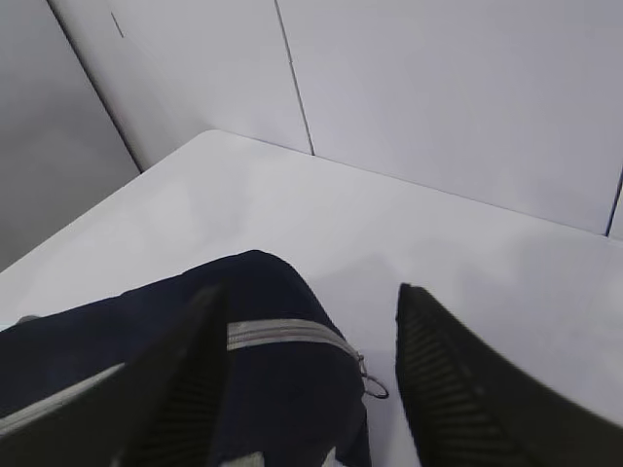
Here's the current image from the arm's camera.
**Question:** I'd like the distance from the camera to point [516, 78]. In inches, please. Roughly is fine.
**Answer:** 18

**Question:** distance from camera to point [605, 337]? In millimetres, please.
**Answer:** 428

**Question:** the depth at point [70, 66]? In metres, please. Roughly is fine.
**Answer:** 1.09

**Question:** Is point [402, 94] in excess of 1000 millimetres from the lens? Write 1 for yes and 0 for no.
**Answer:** 0

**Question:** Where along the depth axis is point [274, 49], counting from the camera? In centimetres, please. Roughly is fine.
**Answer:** 65

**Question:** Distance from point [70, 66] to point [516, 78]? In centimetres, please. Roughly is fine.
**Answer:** 100

